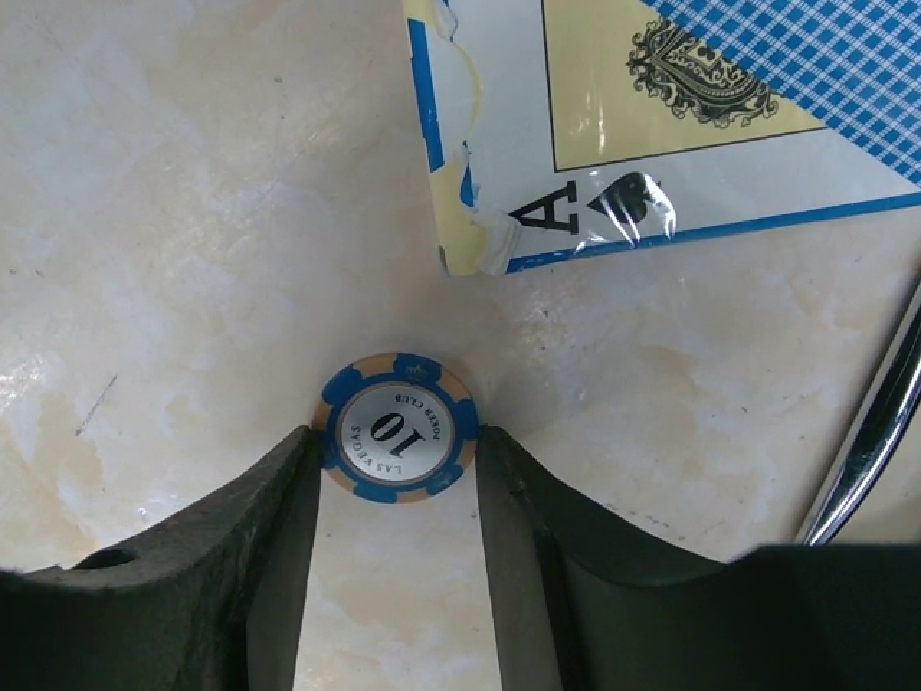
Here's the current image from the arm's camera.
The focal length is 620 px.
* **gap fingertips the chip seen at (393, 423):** 0.5 centimetres
